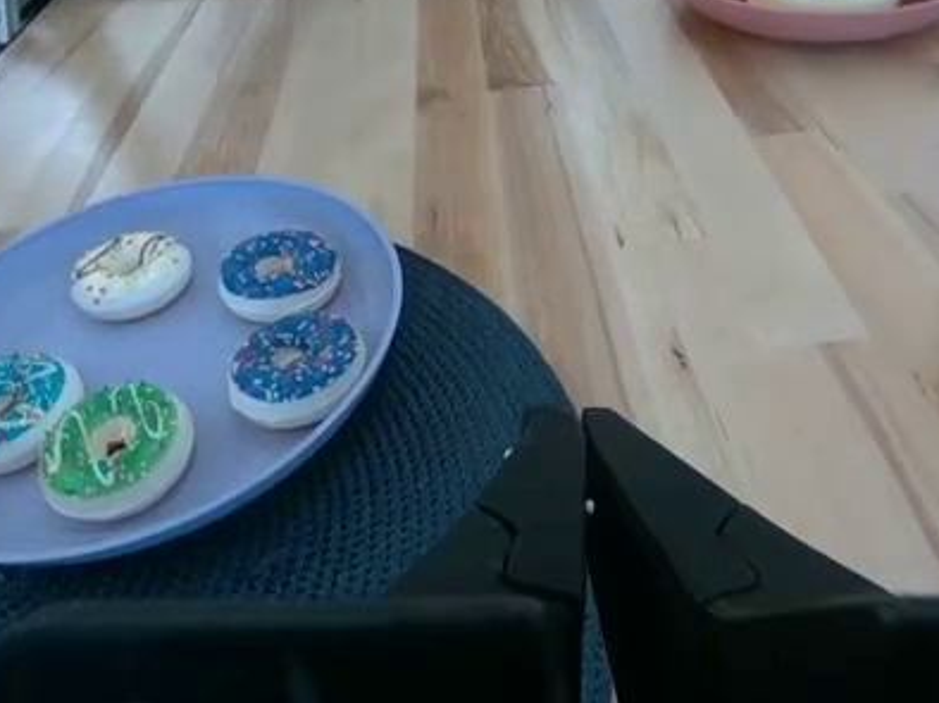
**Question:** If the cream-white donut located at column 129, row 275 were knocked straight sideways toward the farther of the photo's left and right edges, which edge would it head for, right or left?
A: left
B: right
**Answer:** B

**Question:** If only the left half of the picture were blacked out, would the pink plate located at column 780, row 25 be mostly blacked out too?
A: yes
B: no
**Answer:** B

